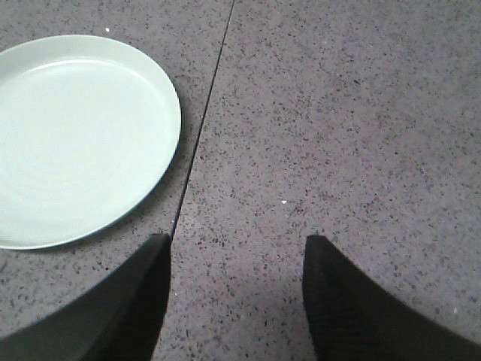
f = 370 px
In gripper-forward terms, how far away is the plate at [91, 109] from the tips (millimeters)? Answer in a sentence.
The forward distance from the fingertips along the tool axis to the plate at [91, 109] is 202mm.
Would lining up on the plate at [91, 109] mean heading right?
No
